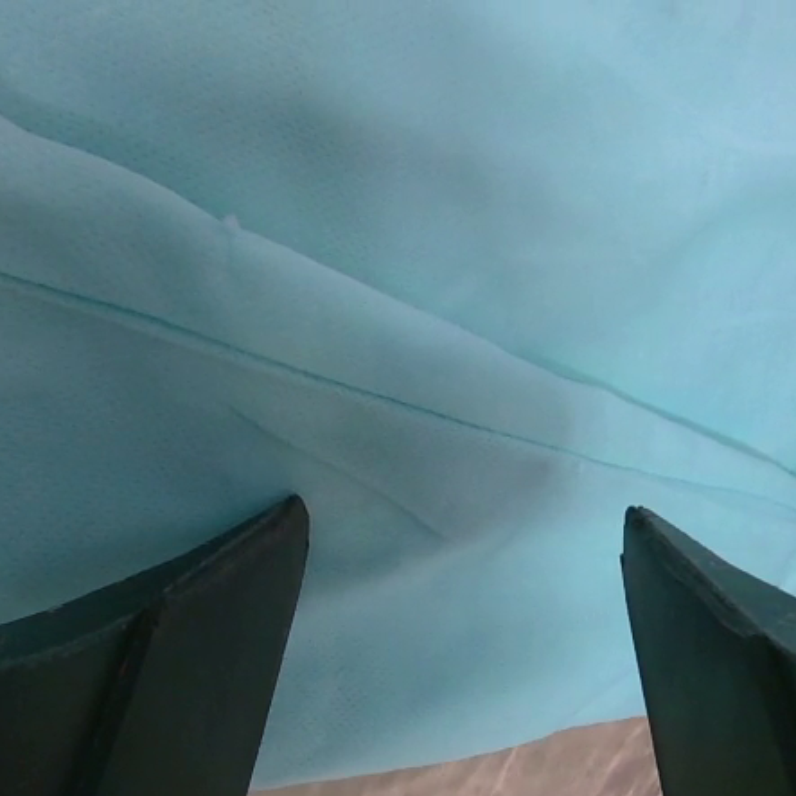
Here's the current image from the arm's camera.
> Teleop check — nudging the hand 0.08 metres forward, would it still be short of the teal cloth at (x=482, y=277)?
no
